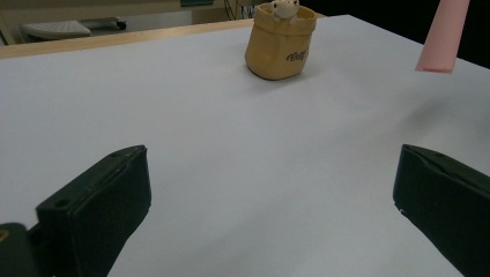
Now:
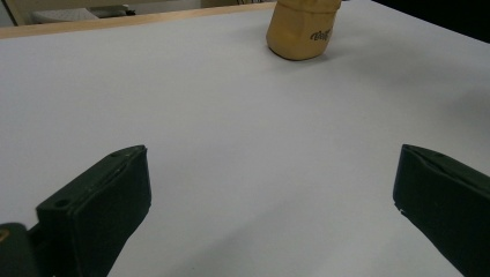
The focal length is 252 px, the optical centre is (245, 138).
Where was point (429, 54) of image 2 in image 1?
[404, 71]
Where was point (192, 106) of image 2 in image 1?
[167, 130]
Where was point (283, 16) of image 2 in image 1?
[260, 38]
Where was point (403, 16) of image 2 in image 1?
[383, 32]
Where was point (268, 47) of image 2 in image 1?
[247, 67]
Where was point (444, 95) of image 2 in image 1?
[416, 113]
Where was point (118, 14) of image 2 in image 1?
[109, 25]
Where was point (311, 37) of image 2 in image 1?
[287, 58]
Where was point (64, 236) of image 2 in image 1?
on the gripper
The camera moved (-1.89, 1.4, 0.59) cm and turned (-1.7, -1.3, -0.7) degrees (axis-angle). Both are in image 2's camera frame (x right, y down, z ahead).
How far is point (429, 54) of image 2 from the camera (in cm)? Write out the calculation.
Match in image 1: (404, 71)
Lens distortion: small
With the camera's turn undone = (404, 71) rotated by (1.7, 1.3, 0.7) degrees = (414, 64)
Shift in x = 414 − 429 = -15 px
Pixels from centre = 414 − 245 = 169 px
Depth = (focal length × move right − pixels from centre × move ahead) / shift = (252 × (-1.89) − 169 × 0.59) / (-15) = (-476.28 − 99.71) / (-15) = -575.99 / (-15) = 38.4 cm
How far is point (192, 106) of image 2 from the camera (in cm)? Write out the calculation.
Match in image 1: (167, 130)
Lens distortion: small
With the camera's turn undone = (167, 130) rotated by (1.7, 1.3, 0.7) degrees = (173, 122)
Shift in x = 173 − 192 = -19 px
Pixels from centre = 173 − 245 = -72 px
Depth = (focal length × move right − pixels from centre × move ahead) / shift = (252 × (-1.89) − (-72) × 0.59) / (-19) = (-476.28 − (-42.48)) / (-19) = -433.8 / (-19) = 22.8 cm
